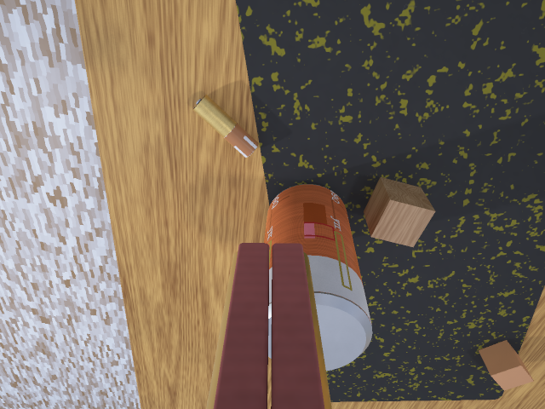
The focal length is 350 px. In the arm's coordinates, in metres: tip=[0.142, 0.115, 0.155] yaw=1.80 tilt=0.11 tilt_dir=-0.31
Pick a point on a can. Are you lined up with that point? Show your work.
Can: pixel (329, 267)
Where the gripper would land: (287, 80)
Offset right in the picture ≈ 0.028 m
Offset up in the picture ≈ -0.078 m
Picture right, in the arm's axes = (cos(yaw), sin(yaw)) = (cos(1.80), sin(1.80)) = (-0.227, 0.974)
Picture up, in the arm's axes = (-sin(yaw), cos(yaw)) = (-0.974, -0.227)
Move = offset right × picture right + offset up × picture up = 0.028 × (-0.227, 0.974) + (-0.078) × (-0.974, -0.227) = (0.070, 0.045) m
Target = tip + move = (0.142, 0.115) + (0.070, 0.045) = (0.212, 0.160) m
Length of the move = √(0.070² + 0.045²) = 0.083 m
Lined up (within 0.02 m)? 0.083 ≥ 0.02, so no
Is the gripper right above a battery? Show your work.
Battery: pixel (226, 126)
Where the gripper would land: (287, 80)
Offset right in the picture ≈ -0.042 m
Offset up in the picture ≈ -0.029 m
Picture right, in the arm's axes = (cos(yaw), sin(yaw)) = (cos(1.80), sin(1.80)) = (-0.227, 0.974)
Picture up, in the arm's axes = (-sin(yaw), cos(yaw)) = (-0.974, -0.227)
Move = offset right × picture right + offset up × picture up = -0.042 × (-0.227, 0.974) + (-0.029) × (-0.974, -0.227) = (0.038, -0.034) m
Target = tip + move = (0.142, 0.115) + (0.038, -0.034) = (0.180, 0.081) m
Length of the move = √(0.038² + (-0.034)²) = 0.051 m
Lined up (within 0.02 m)? 0.051 ≥ 0.02, so no
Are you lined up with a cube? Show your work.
Cube: pixel (398, 212)
Where the gripper would land: (287, 80)
Offset right in the picture ≈ 0.082 m
Offset up in the picture ≈ -0.082 m
Picture right, in the arm's axes = (cos(yaw), sin(yaw)) = (cos(1.80), sin(1.80)) = (-0.227, 0.974)
Picture up, in the arm's axes = (-sin(yaw), cos(yaw)) = (-0.974, -0.227)
Move = offset right × picture right + offset up × picture up = 0.082 × (-0.227, 0.974) + (-0.082) × (-0.974, -0.227) = (0.061, 0.098) m
Target = tip + move = (0.142, 0.115) + (0.061, 0.098) = (0.203, 0.213) m
Length of the move = √(0.061² + 0.098²) = 0.115 m
Lined up (within 0.02 m)? 0.115 ≥ 0.02, so no
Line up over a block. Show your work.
Block: pixel (505, 365)
Where the gripper would land: (287, 80)
Offset right in the picture ≈ 0.226 m
Offset up in the picture ≈ -0.265 m
Picture right, in the arm's axes = (cos(yaw), sin(yaw)) = (cos(1.80), sin(1.80)) = (-0.227, 0.974)
Picture up, in the arm's axes = (-sin(yaw), cos(yaw)) = (-0.974, -0.227)
Move = offset right × picture right + offset up × picture up = 0.226 × (-0.227, 0.974) + (-0.265) × (-0.974, -0.227) = (0.207, 0.280) m
Target = tip + move = (0.142, 0.115) + (0.207, 0.280) = (0.349, 0.395) m
Length of the move = √(0.207² + 0.280²) = 0.348 m
Lined up before moving (within 0.02 m)? 0.348 ≥ 0.02, so no
